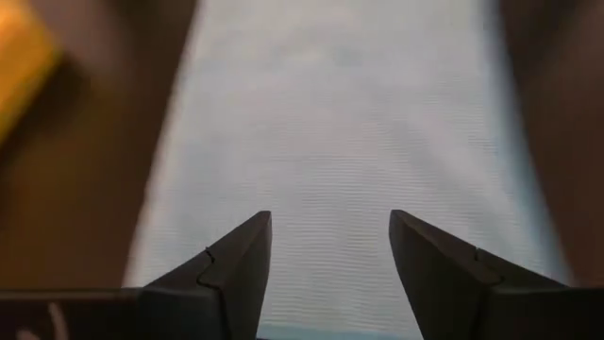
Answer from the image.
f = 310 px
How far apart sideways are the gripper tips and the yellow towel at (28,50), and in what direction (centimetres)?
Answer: 19.9 centimetres to the left
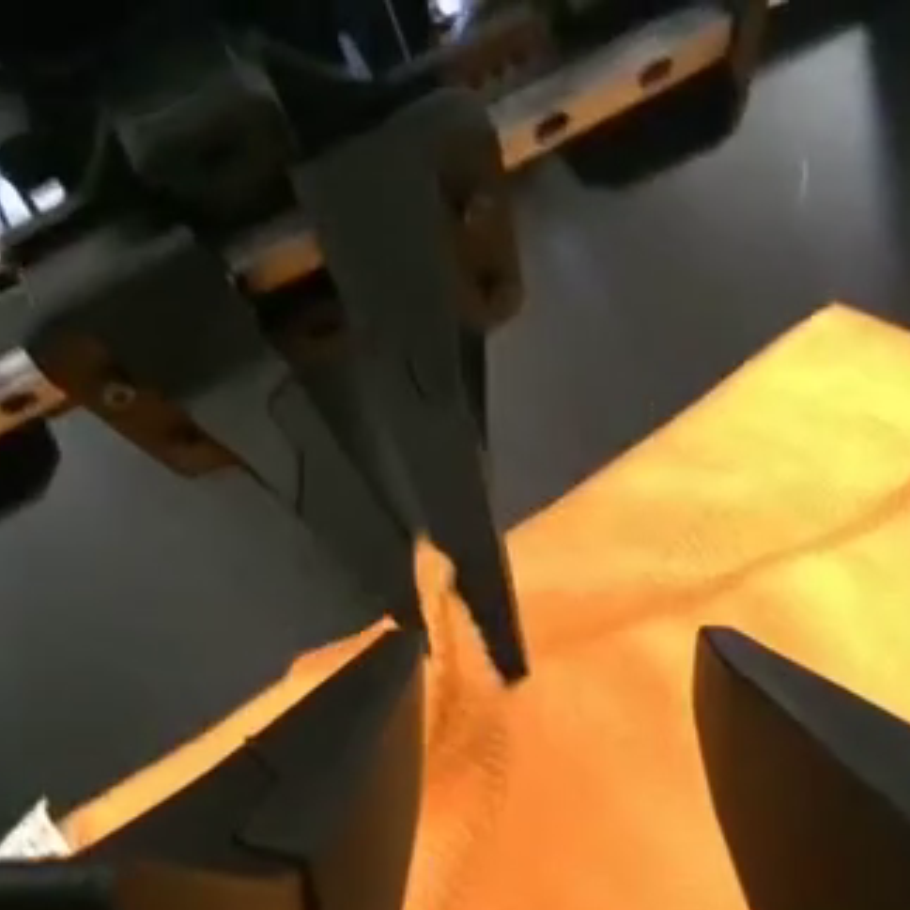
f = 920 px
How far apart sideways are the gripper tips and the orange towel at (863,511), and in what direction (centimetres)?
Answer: 7.0 centimetres to the right
